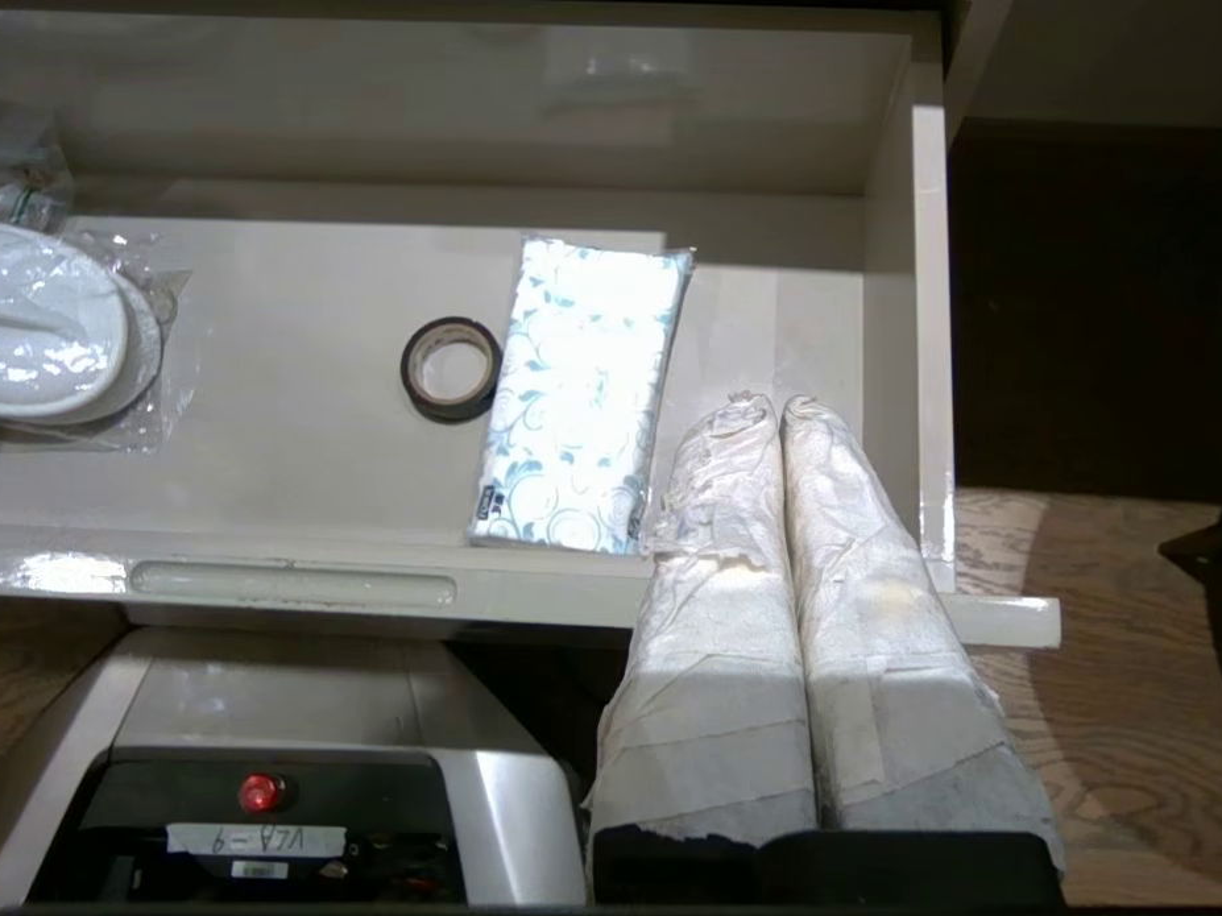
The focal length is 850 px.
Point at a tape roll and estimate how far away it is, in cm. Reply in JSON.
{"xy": [450, 331], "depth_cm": 54.8}
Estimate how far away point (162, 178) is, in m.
0.581
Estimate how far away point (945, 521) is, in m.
0.369
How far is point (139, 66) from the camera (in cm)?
46.7
